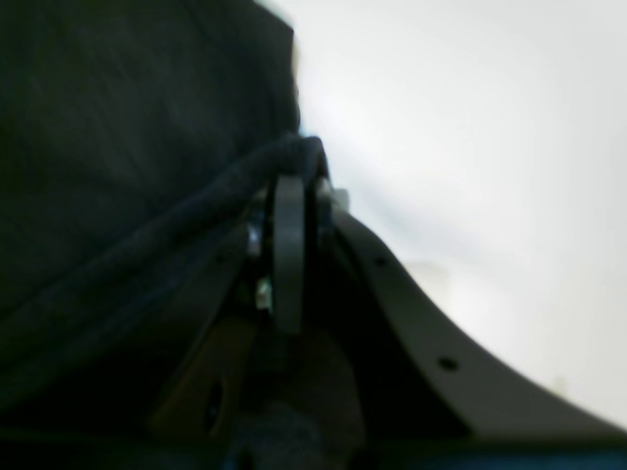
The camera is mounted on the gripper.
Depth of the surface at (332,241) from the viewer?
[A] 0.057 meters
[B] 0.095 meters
B
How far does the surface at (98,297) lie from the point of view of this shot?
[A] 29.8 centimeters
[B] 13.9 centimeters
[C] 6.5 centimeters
B
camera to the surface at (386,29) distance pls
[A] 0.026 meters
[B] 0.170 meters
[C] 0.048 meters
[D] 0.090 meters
B
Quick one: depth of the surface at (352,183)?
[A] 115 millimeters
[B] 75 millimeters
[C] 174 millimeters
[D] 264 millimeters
C
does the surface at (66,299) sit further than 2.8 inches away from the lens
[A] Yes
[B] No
A
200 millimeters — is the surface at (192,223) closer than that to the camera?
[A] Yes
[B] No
A
